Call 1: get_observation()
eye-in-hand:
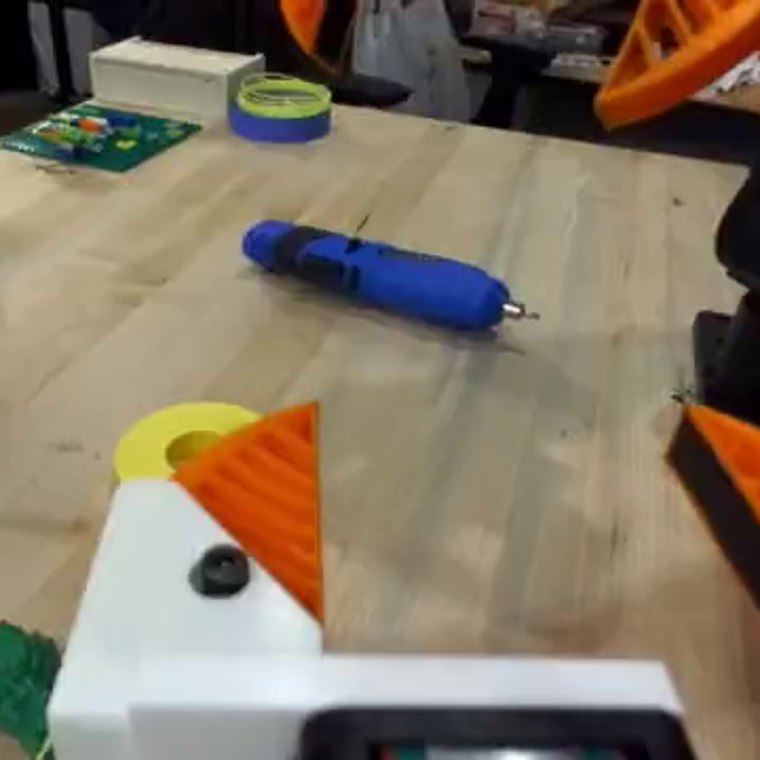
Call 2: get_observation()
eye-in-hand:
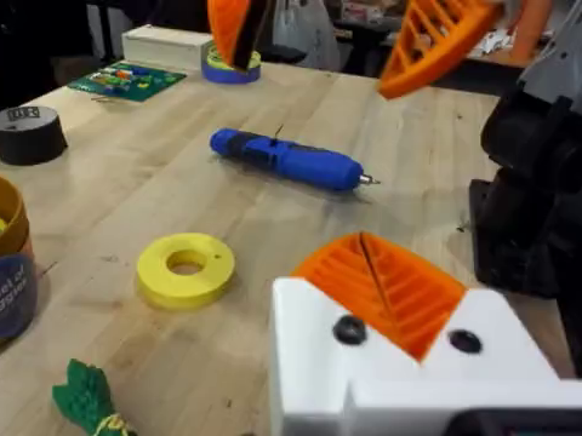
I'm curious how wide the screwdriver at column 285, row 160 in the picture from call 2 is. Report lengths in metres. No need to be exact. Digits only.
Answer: 0.05
